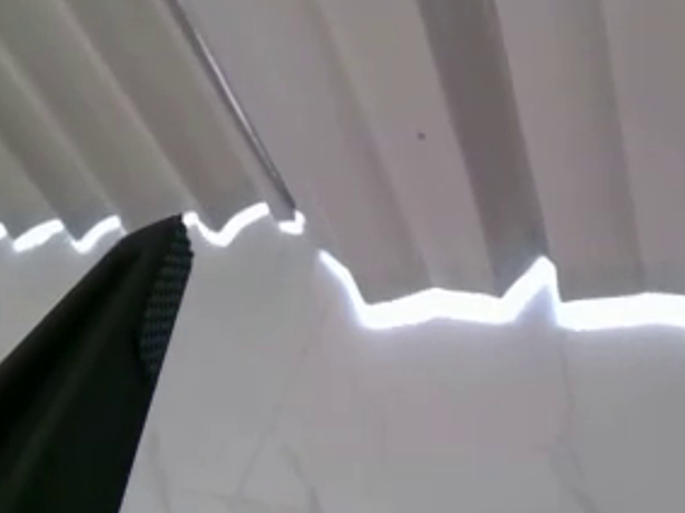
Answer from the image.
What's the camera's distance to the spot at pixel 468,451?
1.21 m
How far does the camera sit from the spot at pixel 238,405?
1.43 m
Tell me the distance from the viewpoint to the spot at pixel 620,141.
1.14 m
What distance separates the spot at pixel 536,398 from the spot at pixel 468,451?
0.14 m
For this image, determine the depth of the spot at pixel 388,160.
1.32 m
